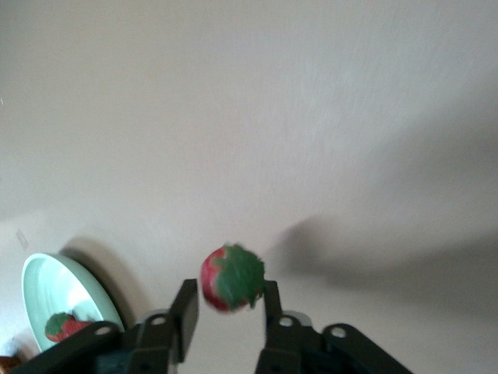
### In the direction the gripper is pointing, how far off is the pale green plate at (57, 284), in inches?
7.0

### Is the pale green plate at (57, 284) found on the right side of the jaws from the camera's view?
Nope

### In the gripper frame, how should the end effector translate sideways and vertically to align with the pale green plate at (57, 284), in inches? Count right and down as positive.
(-8.4, 2.9)

